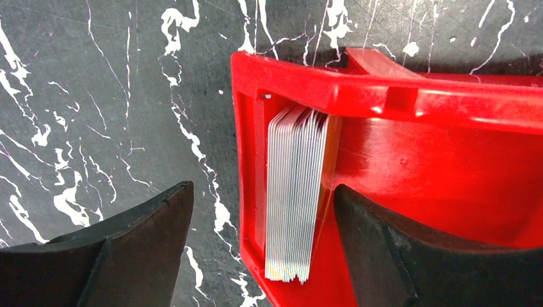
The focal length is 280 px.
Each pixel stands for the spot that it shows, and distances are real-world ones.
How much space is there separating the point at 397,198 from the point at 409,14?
0.100 m

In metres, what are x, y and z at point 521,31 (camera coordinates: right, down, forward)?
(0.113, -0.056, 0.122)

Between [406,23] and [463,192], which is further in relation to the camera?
[463,192]

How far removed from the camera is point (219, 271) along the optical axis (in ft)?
0.751

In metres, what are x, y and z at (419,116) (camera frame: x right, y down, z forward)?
(0.041, -0.011, 0.075)

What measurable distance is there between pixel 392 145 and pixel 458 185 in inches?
1.81

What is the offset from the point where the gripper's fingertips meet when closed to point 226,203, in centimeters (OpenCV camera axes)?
(-2.5, 1.5, 4.4)

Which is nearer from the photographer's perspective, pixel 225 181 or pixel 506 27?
pixel 506 27

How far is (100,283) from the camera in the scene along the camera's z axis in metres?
0.068

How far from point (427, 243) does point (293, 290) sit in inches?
3.59

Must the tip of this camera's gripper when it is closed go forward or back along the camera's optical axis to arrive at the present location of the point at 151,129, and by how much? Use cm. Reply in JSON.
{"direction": "forward", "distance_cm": 2.5}

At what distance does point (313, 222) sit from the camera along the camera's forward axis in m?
0.116

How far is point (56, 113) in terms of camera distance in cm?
17.9

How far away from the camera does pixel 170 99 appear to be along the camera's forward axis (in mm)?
163

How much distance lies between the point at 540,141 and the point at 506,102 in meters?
0.104

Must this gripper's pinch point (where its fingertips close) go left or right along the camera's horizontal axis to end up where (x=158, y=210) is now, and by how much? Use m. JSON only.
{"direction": "left", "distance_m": 0.038}

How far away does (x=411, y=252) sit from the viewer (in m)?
0.071

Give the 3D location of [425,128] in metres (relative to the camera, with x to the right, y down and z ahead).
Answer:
(0.084, -0.015, 0.145)

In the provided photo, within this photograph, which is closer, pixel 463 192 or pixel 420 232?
pixel 420 232

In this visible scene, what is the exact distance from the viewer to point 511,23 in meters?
0.121

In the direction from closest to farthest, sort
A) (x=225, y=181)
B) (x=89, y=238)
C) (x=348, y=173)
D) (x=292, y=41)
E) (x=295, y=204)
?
(x=89, y=238)
(x=295, y=204)
(x=292, y=41)
(x=348, y=173)
(x=225, y=181)

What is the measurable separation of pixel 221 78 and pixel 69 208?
17.2 centimetres

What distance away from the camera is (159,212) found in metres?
0.105

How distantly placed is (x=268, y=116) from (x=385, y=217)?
0.056 m

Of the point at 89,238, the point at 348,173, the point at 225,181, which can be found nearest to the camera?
the point at 89,238

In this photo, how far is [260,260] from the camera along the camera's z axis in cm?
14.4

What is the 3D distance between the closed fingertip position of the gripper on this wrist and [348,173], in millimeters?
53
